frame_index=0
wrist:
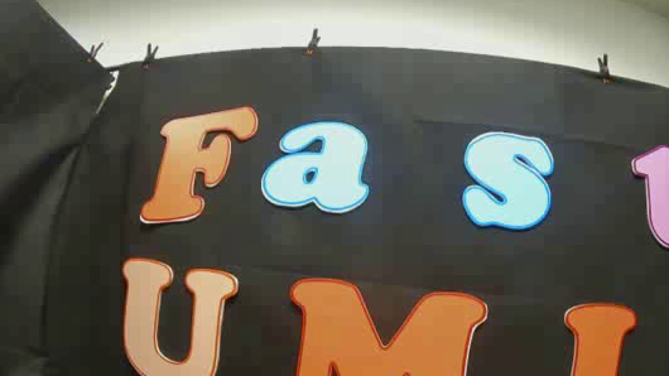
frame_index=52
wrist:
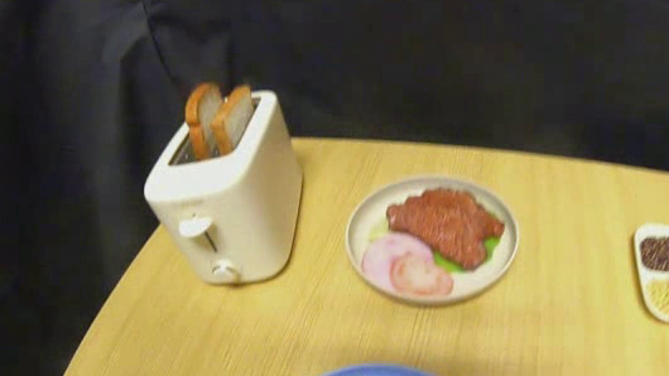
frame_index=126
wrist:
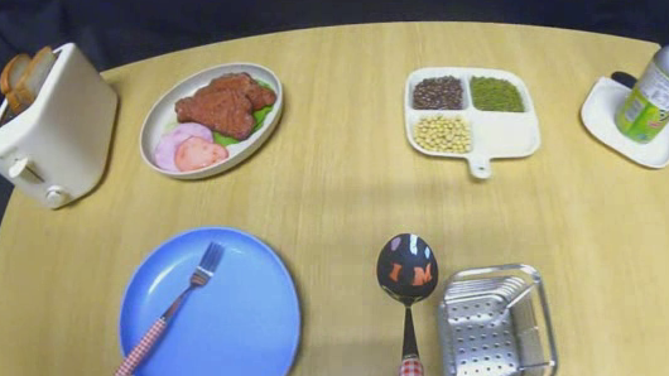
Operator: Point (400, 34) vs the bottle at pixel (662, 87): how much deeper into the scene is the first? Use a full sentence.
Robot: The extra depth of point (400, 34) over the bottle at pixel (662, 87) is 271 millimeters.
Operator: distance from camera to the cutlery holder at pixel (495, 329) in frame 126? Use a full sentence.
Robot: The camera depth at the cutlery holder at pixel (495, 329) in frame 126 is 312 millimeters.
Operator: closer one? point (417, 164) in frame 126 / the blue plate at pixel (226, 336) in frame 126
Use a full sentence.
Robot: Looking at point (417, 164) in frame 126 and the blue plate at pixel (226, 336) in frame 126, what sits nearer the lens is the blue plate at pixel (226, 336) in frame 126.
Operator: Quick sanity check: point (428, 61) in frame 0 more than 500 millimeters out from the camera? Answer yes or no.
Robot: yes
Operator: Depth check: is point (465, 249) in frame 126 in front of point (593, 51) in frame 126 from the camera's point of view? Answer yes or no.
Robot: yes
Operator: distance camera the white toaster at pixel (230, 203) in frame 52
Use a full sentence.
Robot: Relative to the camera, the white toaster at pixel (230, 203) in frame 52 sits at a depth of 387 millimeters.
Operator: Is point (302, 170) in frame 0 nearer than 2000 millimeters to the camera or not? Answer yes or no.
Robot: yes
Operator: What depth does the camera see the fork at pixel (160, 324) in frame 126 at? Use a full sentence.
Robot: The distance between the lens and the fork at pixel (160, 324) in frame 126 is 364 millimeters.
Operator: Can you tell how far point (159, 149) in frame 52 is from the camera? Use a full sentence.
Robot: In camera coordinates, point (159, 149) in frame 52 has a depth of 935 millimeters.
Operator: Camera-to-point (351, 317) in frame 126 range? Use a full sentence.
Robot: Seen from the camera, point (351, 317) in frame 126 lies at a depth of 358 millimeters.
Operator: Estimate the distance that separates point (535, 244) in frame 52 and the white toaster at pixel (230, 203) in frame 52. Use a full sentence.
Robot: The estimated distance from the white toaster at pixel (230, 203) in frame 52 to point (535, 244) in frame 52 is 353 millimeters.
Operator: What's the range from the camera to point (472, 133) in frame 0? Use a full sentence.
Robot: The distance from the camera to point (472, 133) in frame 0 is 771 millimeters.
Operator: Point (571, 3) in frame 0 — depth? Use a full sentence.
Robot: Relative to the camera, point (571, 3) in frame 0 sits at a depth of 1237 millimeters.
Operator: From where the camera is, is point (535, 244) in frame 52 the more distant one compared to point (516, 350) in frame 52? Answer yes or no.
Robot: yes
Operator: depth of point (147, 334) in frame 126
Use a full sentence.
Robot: The camera's distance to point (147, 334) in frame 126 comes out to 355 millimeters.
